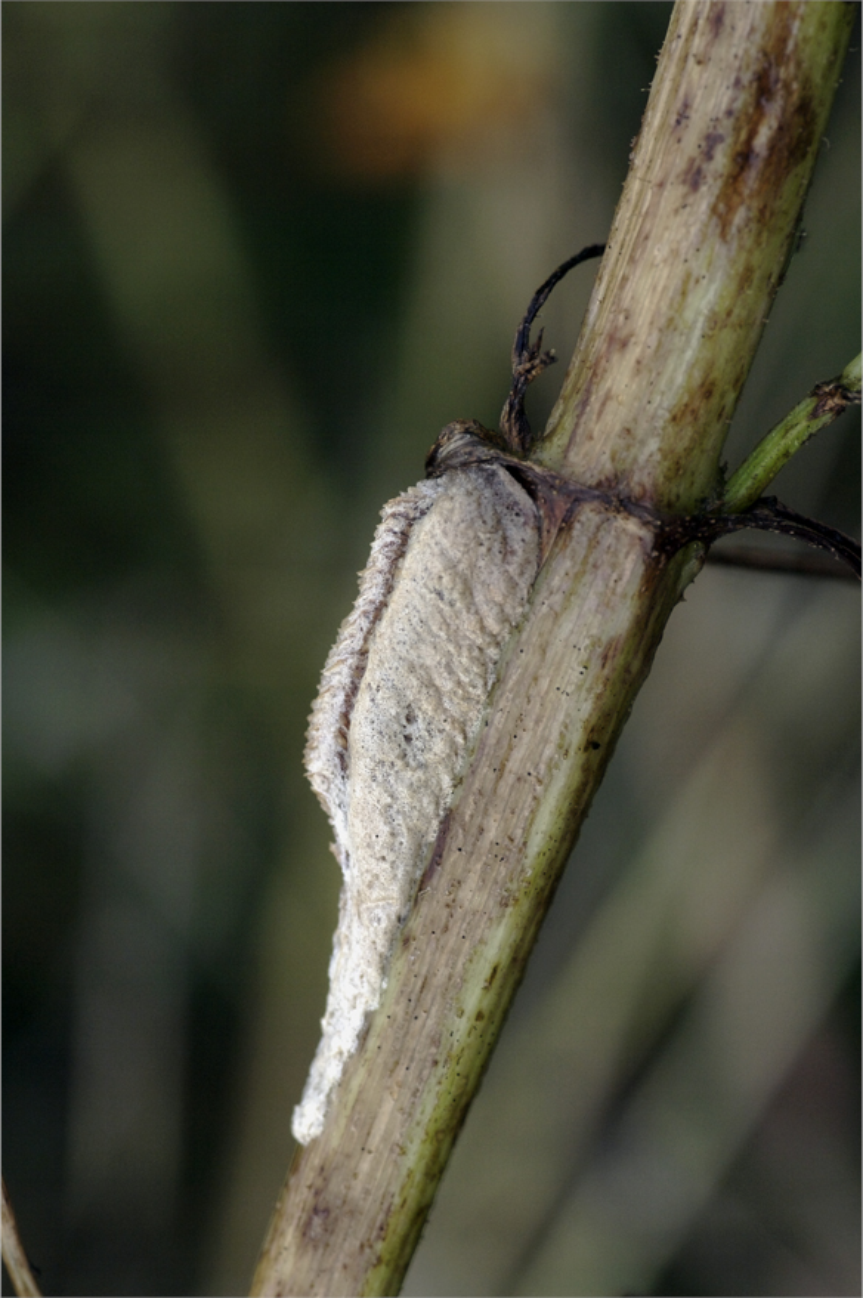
Q1. What's the 3D distance the curved dark tendril at (534,357) to the mantis egg case at (405,722)? Measure in mm. Just the number.
A1. 17

Q2. depth from camera for the mantis egg case at (405,722)
Measure in mm. Just the number.
A2. 51

Q3. Would you say the curved dark tendril at (534,357) lies more than 20 millimetres from where the camera is?
A3. Yes

Q4. Point (782,117) and point (448,535): distance? Measure in mm. Just the number.
A4. 20

Q5. Give me the direct distance from point (534,880) to point (367,927). Measure in mm. Just the number.
A5. 8

Q6. Guess how far point (448,535) is from the lens. Measure in mm. Just the number.
A6. 49

